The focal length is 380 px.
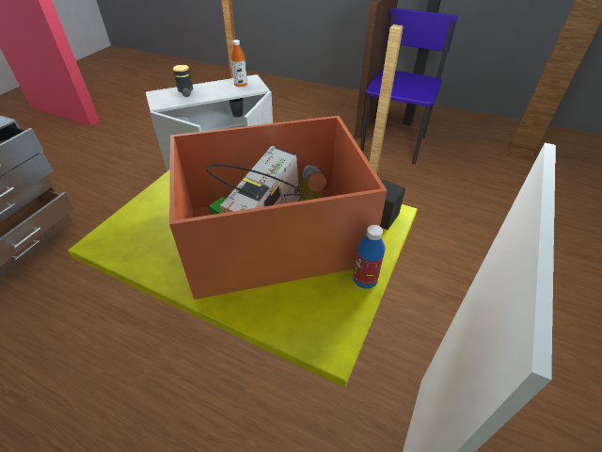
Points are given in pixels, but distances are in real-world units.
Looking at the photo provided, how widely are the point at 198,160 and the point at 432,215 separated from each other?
1.728 m

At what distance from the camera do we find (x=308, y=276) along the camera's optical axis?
842 mm

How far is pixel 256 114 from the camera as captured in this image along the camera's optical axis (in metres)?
1.742

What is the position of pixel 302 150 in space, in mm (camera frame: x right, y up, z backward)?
(4, 192, -961)

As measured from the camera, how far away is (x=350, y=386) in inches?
60.75

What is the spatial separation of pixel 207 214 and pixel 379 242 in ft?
1.550

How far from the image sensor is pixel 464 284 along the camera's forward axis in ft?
6.284

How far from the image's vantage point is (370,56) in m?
2.472

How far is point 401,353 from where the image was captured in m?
1.647

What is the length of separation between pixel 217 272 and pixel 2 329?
1.574m

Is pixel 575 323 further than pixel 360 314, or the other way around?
pixel 575 323

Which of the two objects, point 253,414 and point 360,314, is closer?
point 360,314

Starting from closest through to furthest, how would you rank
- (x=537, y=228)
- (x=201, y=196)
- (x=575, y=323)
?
(x=537, y=228) → (x=201, y=196) → (x=575, y=323)

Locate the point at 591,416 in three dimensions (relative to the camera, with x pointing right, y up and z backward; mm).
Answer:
(1120, -735, -1464)

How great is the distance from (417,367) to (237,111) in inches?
57.71

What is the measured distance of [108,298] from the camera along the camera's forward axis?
1843mm

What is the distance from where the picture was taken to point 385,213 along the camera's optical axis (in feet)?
3.038

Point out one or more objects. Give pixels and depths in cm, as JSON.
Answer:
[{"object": "bottle", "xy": [314, 178], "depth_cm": 90.4}]
